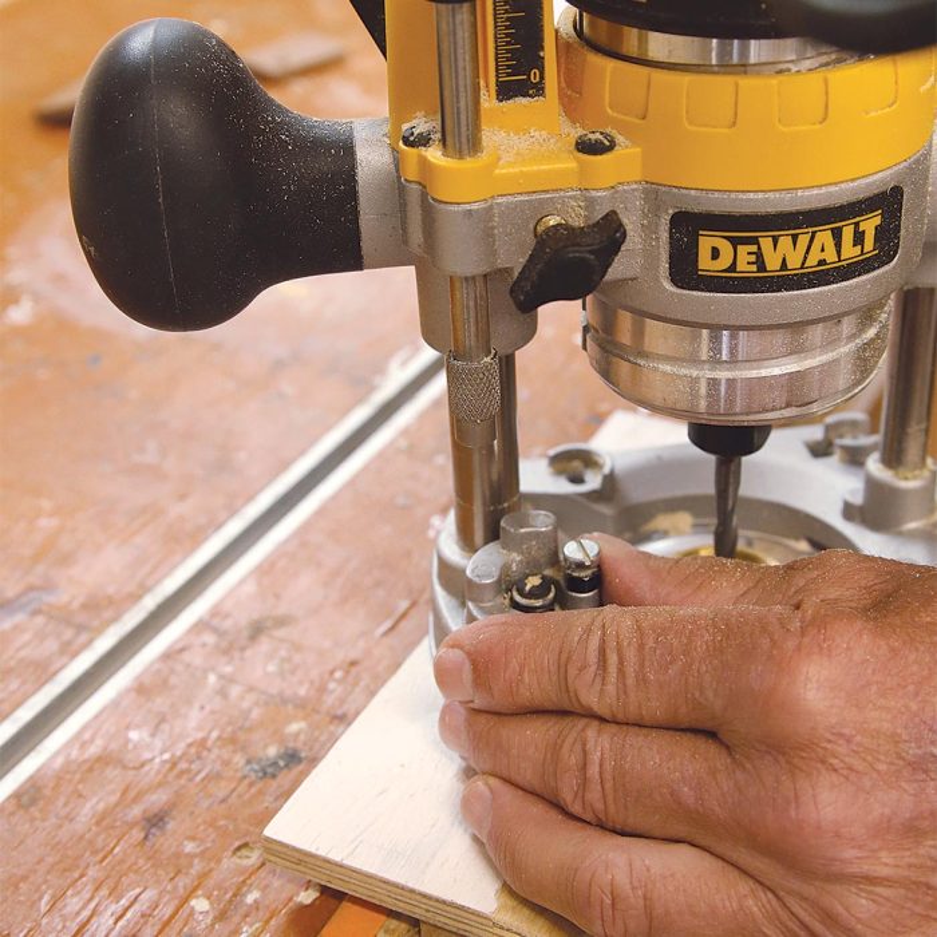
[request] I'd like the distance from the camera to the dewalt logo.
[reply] about 52.4 cm
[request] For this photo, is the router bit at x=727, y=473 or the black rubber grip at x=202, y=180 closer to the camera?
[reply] the black rubber grip
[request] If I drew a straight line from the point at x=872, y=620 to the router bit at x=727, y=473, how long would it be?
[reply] about 9.9 cm
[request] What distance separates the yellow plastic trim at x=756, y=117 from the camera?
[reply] about 50.9 cm
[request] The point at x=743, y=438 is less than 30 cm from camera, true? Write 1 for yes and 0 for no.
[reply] 0
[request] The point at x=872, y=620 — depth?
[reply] about 54.7 cm
